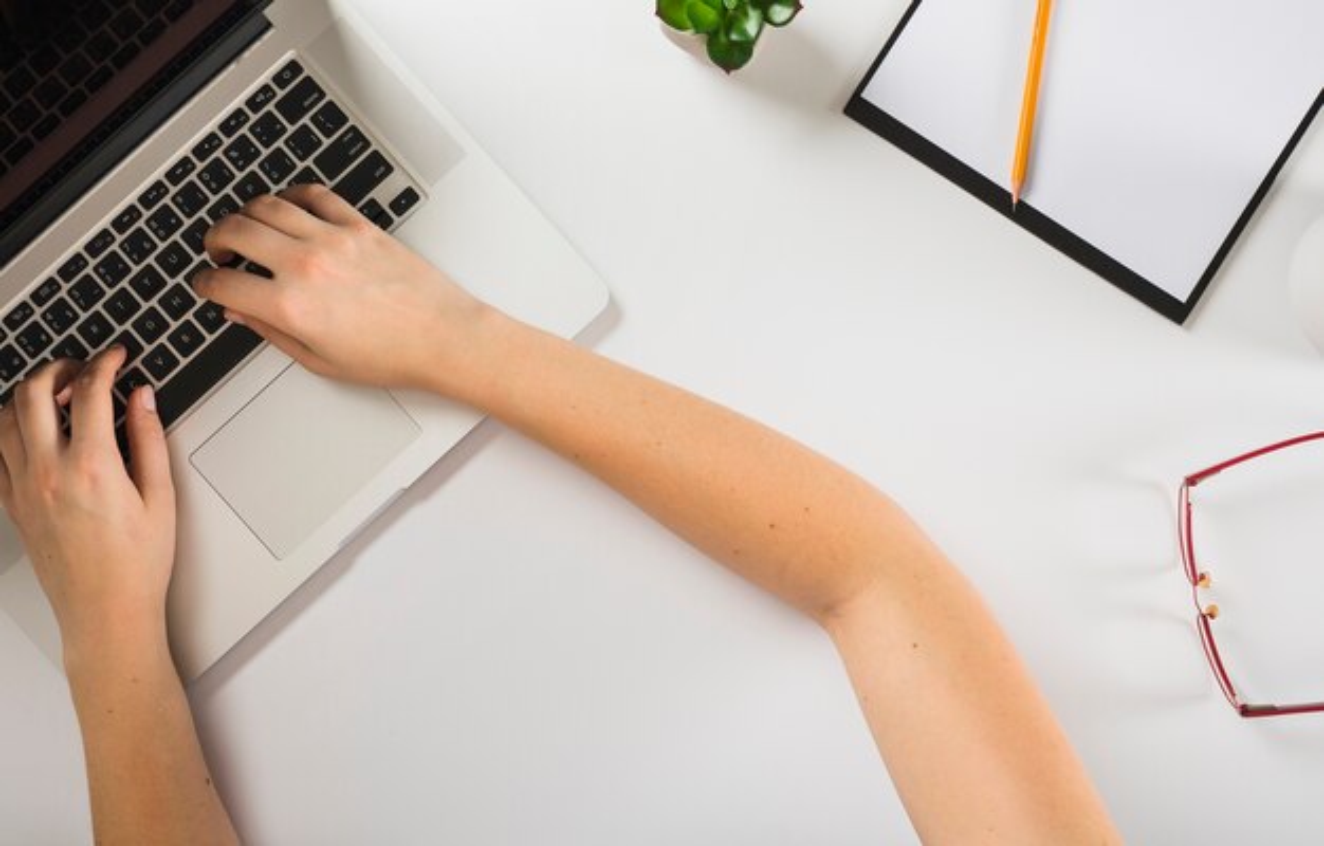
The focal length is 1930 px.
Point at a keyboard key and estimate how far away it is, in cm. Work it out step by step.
Position in the image: (206, 371)
Endpoints: (159, 415), (250, 330)
Size in pixels = √((250 − 159)² + (415 − 330)²) = 125 px
Physical size ≈ 6.9 cm
Distance from the camera = focal length × physical size / size in pixels = 1930 × 6.9 / 125 = 106.5 cm
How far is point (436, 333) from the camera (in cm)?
107.6
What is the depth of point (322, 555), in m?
1.080
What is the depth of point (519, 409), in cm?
107.0
